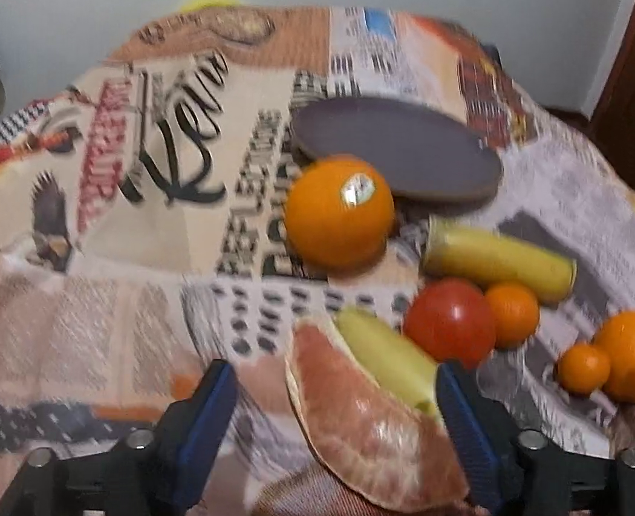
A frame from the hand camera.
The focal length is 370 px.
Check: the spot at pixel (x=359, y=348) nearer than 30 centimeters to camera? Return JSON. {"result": true}
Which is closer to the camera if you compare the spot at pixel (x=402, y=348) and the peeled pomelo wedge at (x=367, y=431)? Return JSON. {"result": "peeled pomelo wedge at (x=367, y=431)"}
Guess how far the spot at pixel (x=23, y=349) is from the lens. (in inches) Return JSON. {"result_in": 7.2}
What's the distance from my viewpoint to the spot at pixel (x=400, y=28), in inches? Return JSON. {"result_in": 21.1}
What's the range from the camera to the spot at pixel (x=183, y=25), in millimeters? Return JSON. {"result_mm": 459}
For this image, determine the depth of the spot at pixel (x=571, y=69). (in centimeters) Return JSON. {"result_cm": 152.7}
